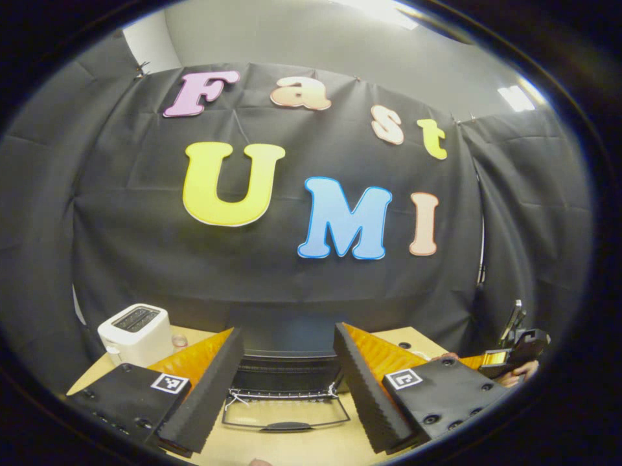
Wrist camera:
[INFO] the spot at x=251, y=133 depth from viewpoint: 649 mm
[INFO] the spot at x=268, y=109 camera depth: 659 mm
[INFO] farther target (the spot at x=391, y=109, the spot at x=172, y=366): The spot at x=391, y=109
[INFO] the spot at x=156, y=193 depth value: 568 mm
